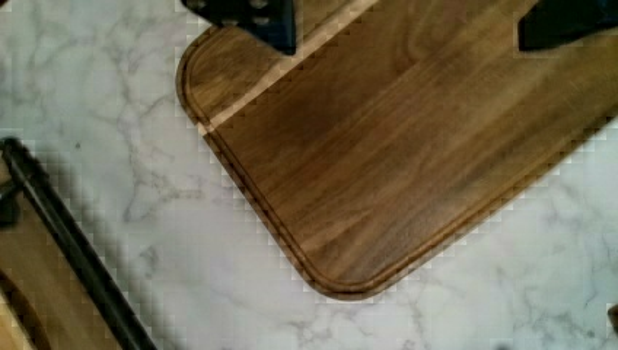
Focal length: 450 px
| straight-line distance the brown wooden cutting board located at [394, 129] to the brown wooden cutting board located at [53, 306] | 33.8 centimetres |
